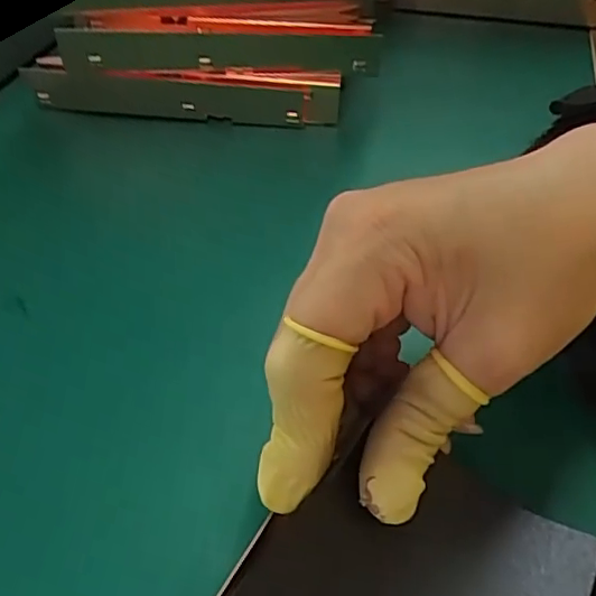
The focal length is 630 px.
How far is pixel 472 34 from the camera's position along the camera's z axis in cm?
45.7

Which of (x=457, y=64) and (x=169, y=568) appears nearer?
(x=457, y=64)

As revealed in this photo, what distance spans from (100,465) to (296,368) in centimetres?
41.5

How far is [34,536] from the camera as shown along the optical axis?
19.85 inches

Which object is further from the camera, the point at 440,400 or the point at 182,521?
the point at 182,521

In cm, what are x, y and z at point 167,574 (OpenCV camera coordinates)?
(-10.7, 22.6, 51.3)

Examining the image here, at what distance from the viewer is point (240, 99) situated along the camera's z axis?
33.6 cm

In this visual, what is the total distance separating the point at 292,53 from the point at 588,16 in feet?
0.769

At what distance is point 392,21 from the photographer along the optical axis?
1.502 feet

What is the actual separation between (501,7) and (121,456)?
445mm

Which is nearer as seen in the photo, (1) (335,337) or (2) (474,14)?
(1) (335,337)

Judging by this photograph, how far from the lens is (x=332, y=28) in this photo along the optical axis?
0.321 meters

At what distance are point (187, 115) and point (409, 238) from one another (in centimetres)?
23.3

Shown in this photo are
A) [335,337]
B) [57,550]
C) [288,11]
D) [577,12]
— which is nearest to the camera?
[335,337]

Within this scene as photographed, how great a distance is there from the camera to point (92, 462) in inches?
20.03

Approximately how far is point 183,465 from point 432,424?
1.251 ft

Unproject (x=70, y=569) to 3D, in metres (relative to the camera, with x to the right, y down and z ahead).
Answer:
(-0.185, 0.220, 0.507)

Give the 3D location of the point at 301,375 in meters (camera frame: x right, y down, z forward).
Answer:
(0.001, 0.018, 0.146)

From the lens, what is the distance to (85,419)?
0.502 m

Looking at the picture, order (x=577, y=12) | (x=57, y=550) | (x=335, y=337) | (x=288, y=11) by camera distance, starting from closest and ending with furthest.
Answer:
(x=335, y=337), (x=288, y=11), (x=577, y=12), (x=57, y=550)

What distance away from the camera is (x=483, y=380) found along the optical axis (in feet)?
0.526

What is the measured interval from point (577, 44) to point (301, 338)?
0.403 metres

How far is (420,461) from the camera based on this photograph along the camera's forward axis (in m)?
0.167
